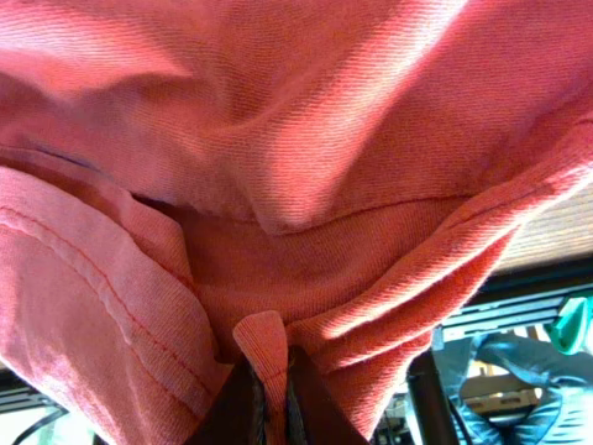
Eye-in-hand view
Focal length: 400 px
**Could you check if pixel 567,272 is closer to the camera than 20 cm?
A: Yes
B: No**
B: No

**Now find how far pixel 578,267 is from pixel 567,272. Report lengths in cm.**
0.8 cm

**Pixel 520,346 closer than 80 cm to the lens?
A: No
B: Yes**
A: No

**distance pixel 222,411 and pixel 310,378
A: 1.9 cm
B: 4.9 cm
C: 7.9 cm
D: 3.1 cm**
A: 1.9 cm

